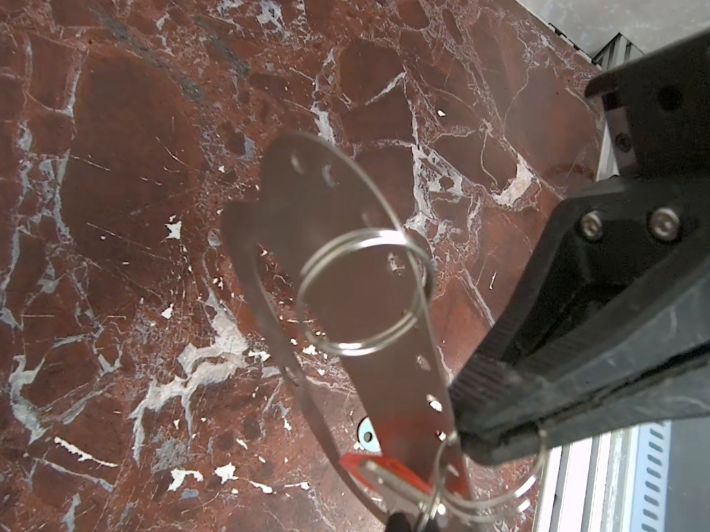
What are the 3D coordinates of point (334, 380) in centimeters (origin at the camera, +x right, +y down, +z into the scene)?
(-1.2, 7.3, 29.4)

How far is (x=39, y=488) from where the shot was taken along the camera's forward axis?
236 mm

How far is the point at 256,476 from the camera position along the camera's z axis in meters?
0.263

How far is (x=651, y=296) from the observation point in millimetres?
76

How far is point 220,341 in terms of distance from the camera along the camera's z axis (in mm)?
282

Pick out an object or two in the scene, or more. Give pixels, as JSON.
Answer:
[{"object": "red-tagged key", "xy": [384, 475]}, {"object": "keyring", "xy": [325, 206]}]

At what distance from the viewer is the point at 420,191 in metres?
0.363

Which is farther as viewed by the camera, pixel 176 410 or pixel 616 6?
pixel 616 6

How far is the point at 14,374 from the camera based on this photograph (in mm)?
249

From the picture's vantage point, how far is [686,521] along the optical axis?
0.339 metres

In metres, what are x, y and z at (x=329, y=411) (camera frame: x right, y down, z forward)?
(-0.015, 0.090, 0.286)

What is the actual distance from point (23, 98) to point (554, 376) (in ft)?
1.106

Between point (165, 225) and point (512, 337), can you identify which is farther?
point (165, 225)

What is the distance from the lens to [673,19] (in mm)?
513

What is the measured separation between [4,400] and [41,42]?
20.5 centimetres

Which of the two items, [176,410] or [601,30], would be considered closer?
[176,410]

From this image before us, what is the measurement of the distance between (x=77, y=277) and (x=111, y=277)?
1.6 cm

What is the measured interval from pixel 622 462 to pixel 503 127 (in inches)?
12.06
